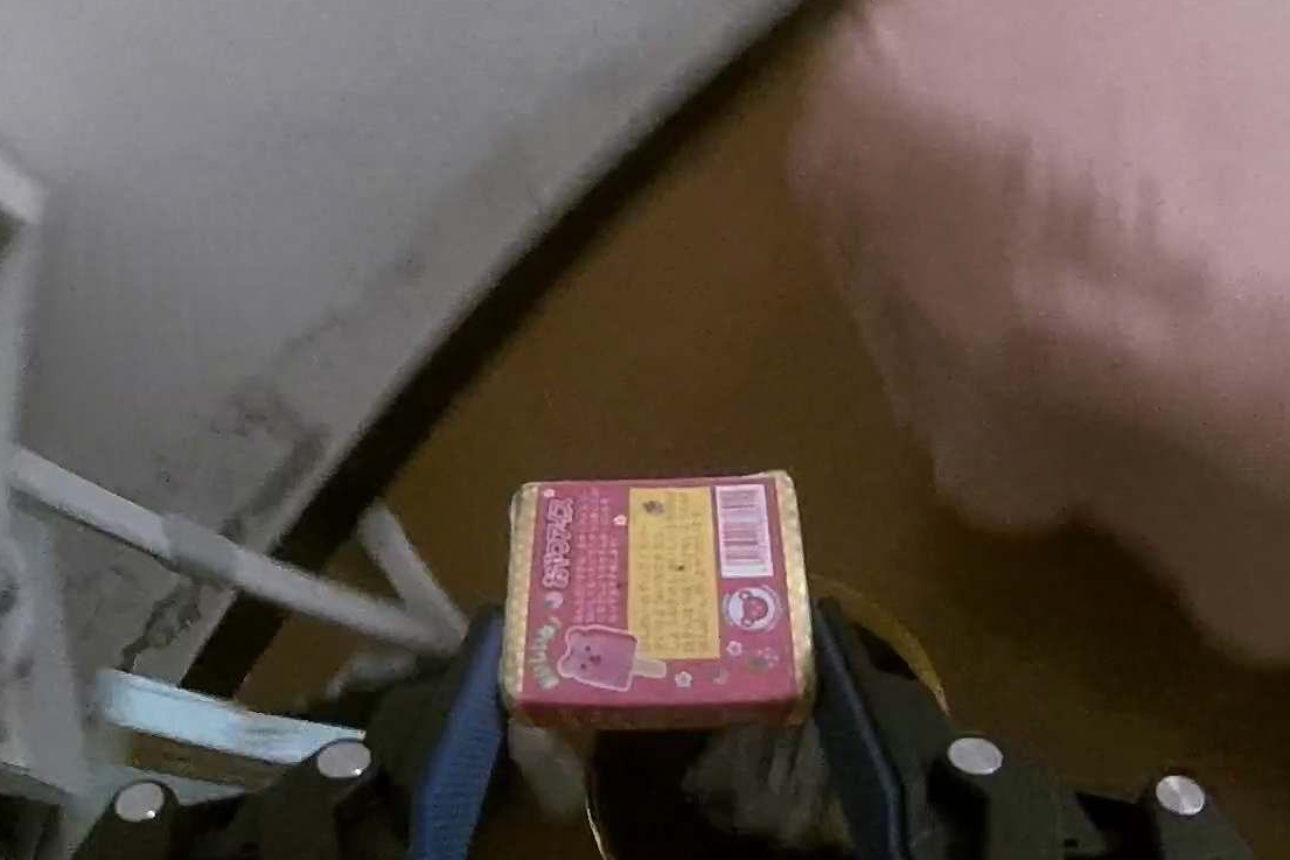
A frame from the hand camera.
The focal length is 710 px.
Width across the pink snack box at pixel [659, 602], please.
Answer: Approximately 5.0 cm
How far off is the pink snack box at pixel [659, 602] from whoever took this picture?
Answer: Approximately 11.5 cm
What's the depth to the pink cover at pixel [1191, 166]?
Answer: Approximately 25.2 cm
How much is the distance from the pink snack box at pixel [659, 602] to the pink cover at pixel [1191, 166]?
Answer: Approximately 33.8 cm
